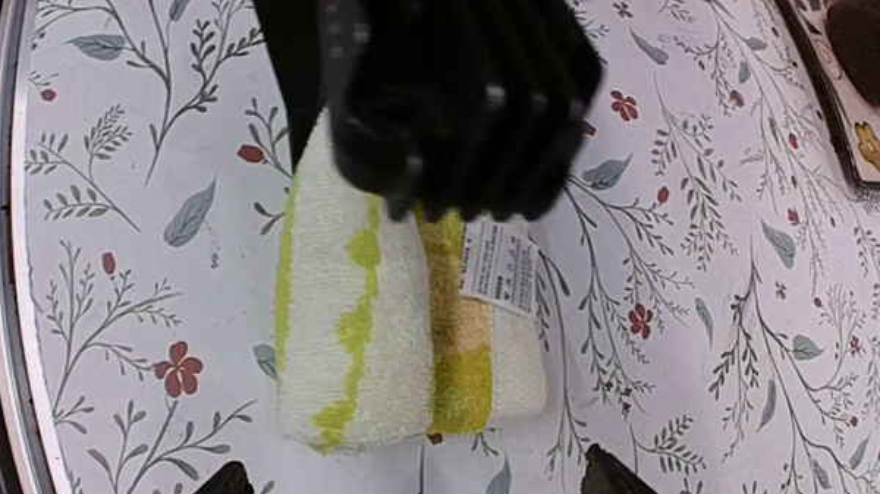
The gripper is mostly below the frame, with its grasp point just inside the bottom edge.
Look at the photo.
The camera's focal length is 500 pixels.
How far to the left or right of where the gripper is pointing is the white label (inches)? For the fingers to line up with the white label, the hand should shift 1.2 inches right.
Still short of the white label after the jaws advance 8.6 inches straight ahead? Write 1 for yes and 0 for no. 0
